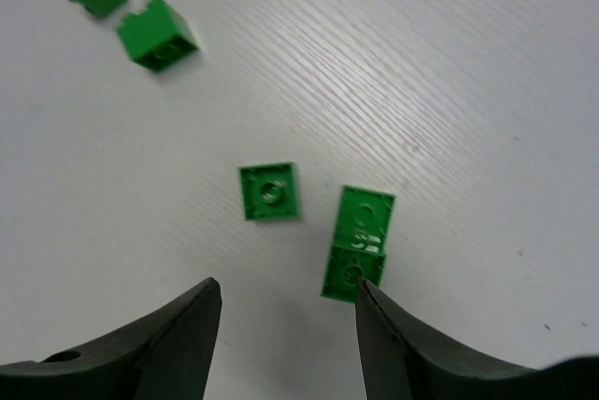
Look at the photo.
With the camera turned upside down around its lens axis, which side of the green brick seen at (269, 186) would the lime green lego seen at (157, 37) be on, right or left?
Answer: Right
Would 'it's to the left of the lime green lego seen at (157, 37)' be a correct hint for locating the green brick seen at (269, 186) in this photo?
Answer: No
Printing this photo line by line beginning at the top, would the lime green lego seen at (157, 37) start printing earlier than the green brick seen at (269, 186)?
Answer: Yes
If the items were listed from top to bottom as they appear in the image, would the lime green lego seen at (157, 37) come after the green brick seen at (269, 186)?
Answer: No
